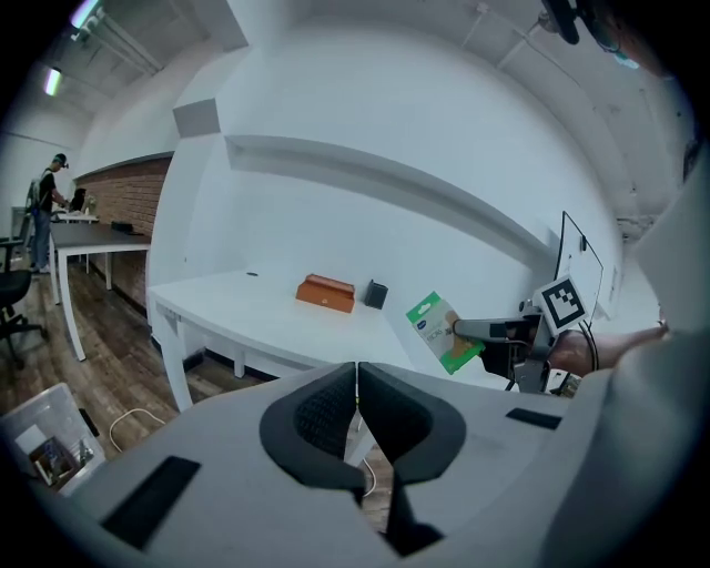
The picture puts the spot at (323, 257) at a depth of 105.9 cm.
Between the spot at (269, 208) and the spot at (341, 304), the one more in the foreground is the spot at (341, 304).
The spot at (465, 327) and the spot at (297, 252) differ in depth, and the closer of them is the spot at (465, 327).
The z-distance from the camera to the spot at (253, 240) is 101.7 cm.
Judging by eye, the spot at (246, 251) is 102.5 cm from the camera.
